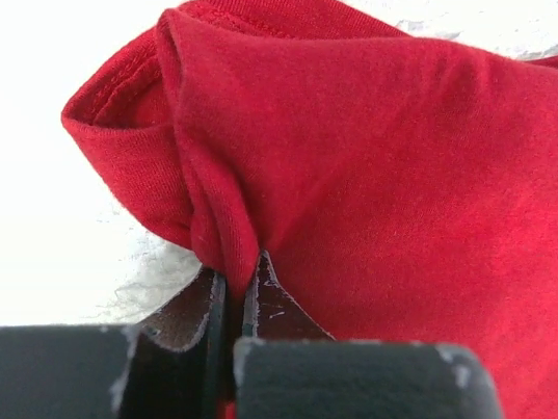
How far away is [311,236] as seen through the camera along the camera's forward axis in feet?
0.484

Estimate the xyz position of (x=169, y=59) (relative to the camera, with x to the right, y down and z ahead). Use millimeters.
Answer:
(-31, -43, 115)

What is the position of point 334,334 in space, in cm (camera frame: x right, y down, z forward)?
(2.1, 4.9, 16.0)

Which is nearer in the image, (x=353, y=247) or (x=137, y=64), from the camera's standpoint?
(x=137, y=64)

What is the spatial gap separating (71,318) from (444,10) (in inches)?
7.11

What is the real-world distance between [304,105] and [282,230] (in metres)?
0.043

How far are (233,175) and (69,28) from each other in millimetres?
69

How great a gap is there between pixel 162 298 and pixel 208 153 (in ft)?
0.221

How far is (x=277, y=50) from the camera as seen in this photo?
0.121 m

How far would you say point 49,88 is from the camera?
125 millimetres

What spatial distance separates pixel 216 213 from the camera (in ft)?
0.384

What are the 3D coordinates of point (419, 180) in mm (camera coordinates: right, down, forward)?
(51, -11, 150)

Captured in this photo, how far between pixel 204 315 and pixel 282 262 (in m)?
0.066

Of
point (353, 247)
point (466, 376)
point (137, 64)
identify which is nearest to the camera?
point (466, 376)

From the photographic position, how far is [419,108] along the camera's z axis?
141 mm

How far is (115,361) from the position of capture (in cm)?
3.3

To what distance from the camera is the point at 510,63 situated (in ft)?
0.486

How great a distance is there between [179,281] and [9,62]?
92mm

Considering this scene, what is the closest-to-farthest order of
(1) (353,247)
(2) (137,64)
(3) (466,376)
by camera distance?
(3) (466,376) < (2) (137,64) < (1) (353,247)

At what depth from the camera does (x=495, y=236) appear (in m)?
0.166

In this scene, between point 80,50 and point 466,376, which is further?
point 80,50

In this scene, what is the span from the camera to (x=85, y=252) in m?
0.141

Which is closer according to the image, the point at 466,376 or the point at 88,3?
the point at 466,376
